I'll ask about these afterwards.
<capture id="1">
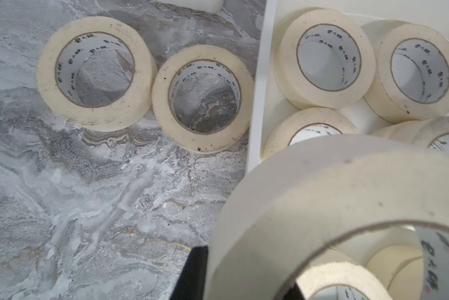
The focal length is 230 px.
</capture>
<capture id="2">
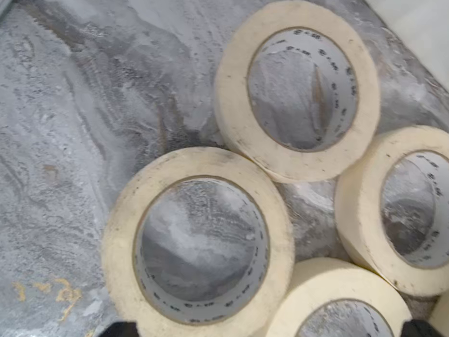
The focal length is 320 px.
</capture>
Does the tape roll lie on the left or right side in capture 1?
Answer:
left
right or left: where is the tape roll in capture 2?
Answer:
right
